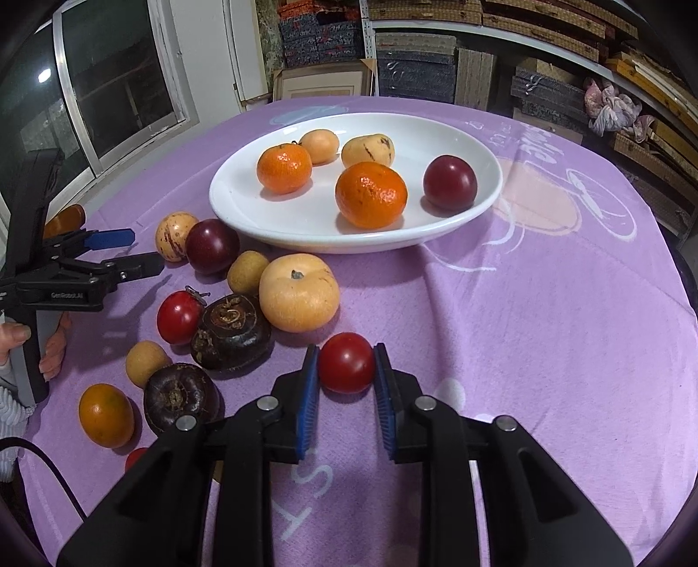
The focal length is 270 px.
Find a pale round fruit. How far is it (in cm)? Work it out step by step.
Pixel: (299, 292)
Opposite edges: (259, 301), (338, 285)
Size in the image = √((338 - 259)² + (301 - 285)²) = 81 px
Actual size ≈ 4.1 cm
Distance from the camera = focal length × actual size / size in the image = 270 × 4.1 / 81 = 13.7 cm
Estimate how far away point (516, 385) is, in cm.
11.1
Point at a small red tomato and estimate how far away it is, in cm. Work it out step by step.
Pixel: (346, 363)
Opposite edges: (346, 332), (346, 394)
Size in the image = 394 - 332 = 62 px
Actual size ≈ 2.7 cm
Distance from the camera = focal length × actual size / size in the image = 270 × 2.7 / 62 = 11.8 cm
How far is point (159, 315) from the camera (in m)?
0.13
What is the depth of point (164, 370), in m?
0.11
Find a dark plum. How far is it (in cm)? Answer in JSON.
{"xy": [450, 183], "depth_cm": 16.4}
